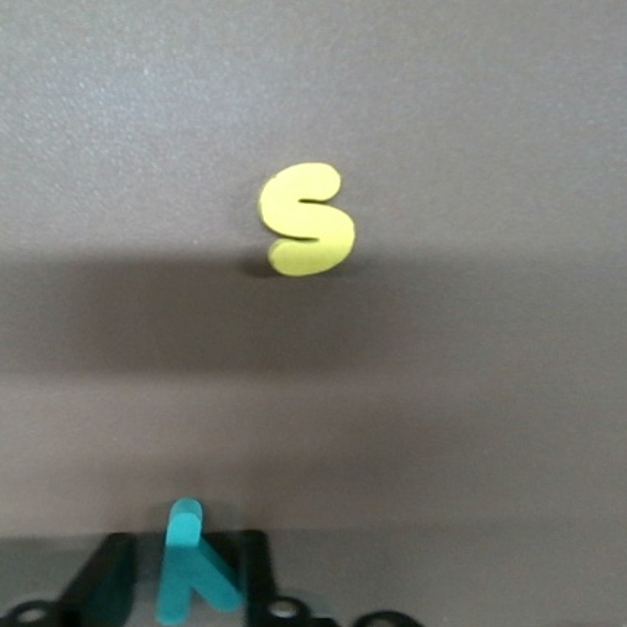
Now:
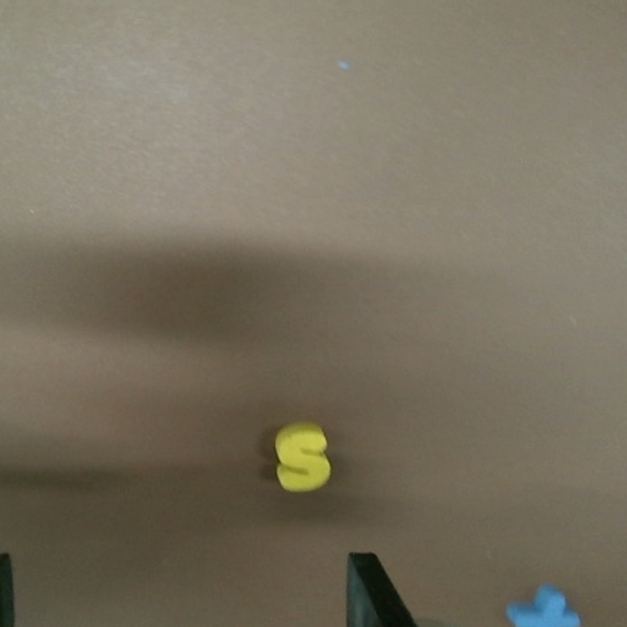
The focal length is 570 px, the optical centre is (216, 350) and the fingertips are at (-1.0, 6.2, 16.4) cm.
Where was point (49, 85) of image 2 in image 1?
out of view
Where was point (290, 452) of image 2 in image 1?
[283, 209]
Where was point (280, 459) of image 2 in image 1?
[269, 226]
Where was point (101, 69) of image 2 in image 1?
out of view
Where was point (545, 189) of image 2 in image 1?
out of view
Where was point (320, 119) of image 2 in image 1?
out of view
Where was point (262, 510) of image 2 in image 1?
[253, 329]
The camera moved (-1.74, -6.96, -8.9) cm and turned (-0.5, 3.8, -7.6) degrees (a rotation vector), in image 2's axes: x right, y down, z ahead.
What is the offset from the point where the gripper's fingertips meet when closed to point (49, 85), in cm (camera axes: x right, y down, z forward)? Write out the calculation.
In image 1: out of view, so can't triangulate
Estimated depth ≈ 18.1 cm
Right of the camera = (x − centre x) × depth / focal length = (49 − 216) × 18.1 / 570 = -5.3 cm
Down from the camera = (y − centre y) × depth / focal length = (85 − 350) × 18.1 / 570 = -8.4 cm
Offset = (right, down, depth) − fingertips = (-5.3, -8.4, 18.1) − (-1.0, 6.2, 16.4) = (-4.3, -14.6, 1.7) cm
Is that point where the fingertips would close? no
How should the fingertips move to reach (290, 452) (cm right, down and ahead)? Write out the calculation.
In image 1: (283, 209)
Lens distortion: small
With the camera's turn undone = (283, 209) rotated by (0.5, -3.8, 7.6) degrees = (263, 212)
Parallax in y = 212 − 452 = -240 px
Pixels from centre = 212 − 350 = -138 px
Depth = (focal length × move down − pixels from centre × move ahead) / parallax = (570 × (-6.96) − (-138) × (-8.9)) / (-240) = (-3967.2 − 1228.2) / (-240) = -5195.4 / (-240) = 21.6 cm
Right of the camera = (x − centre x) × depth / focal length = (290 − 216) × 21.6 / 570 = 2.8 cm
Down from the camera = (y − centre y) × depth / focal length = (452 − 350) × 21.6 / 570 = 3.9 cm
Offset = (right, down, depth) − fingertips = (2.8, 3.9, 21.6) − (-1.0, 6.2, 16.4) = (3.8, -2.3, 5.2) cm
Is that point where the fingertips would close? no
